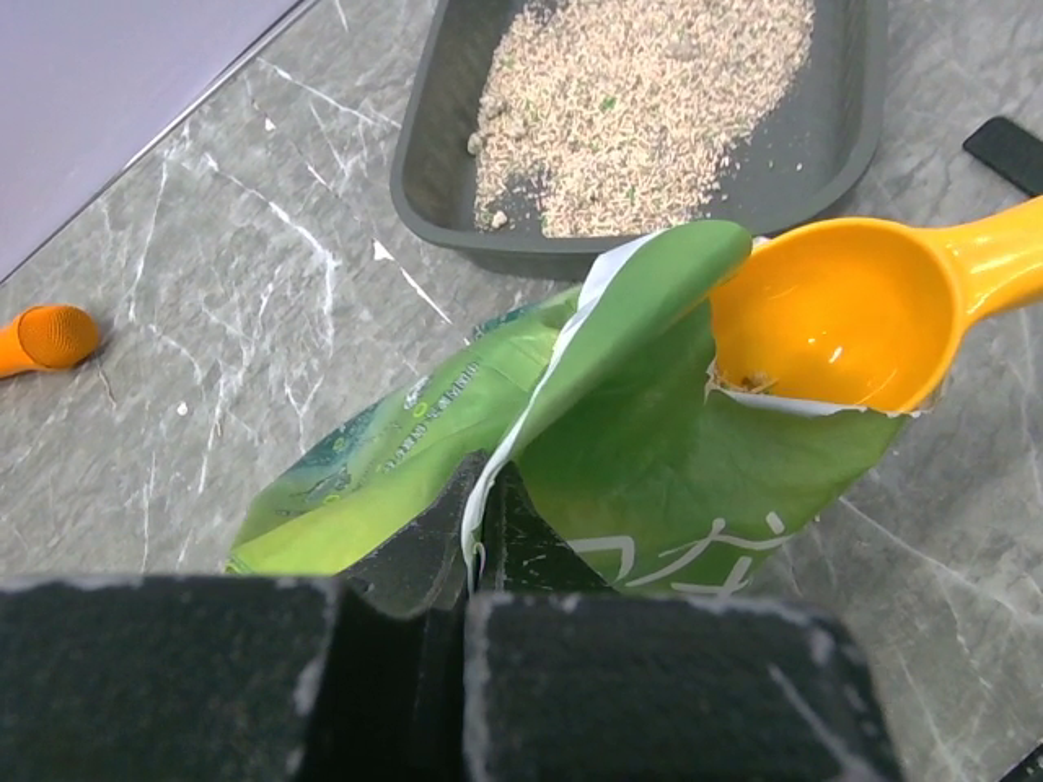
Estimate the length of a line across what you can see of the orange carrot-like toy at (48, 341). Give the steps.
Physical size ≈ 4.9 cm
Edges: (43, 304), (53, 370)
Size in pixels = √((53 − 43)² + (370 − 304)²) = 67 px
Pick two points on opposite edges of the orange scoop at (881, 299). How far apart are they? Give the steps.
Physical size ≈ 5.2 cm
Edges: (872, 219), (894, 412)
Size in pixels = √((894 − 872)² + (412 − 219)²) = 194 px
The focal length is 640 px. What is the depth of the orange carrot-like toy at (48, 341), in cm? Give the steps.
Distance = focal length × physical size / size in pixels = 640 × 4.9 / 67 = 46.8 cm
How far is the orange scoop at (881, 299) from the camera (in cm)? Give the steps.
Distance = focal length × physical size / size in pixels = 640 × 5.2 / 194 = 17.2 cm
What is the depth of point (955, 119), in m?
0.340
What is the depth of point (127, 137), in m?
0.591
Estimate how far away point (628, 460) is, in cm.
16.1
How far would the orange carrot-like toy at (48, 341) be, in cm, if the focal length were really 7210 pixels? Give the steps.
Distance = focal length × physical size / size in pixels = 7210 × 4.9 / 67 = 527.3 cm
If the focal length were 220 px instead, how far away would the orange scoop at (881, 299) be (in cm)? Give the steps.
Distance = focal length × physical size / size in pixels = 220 × 5.2 / 194 = 5.9 cm
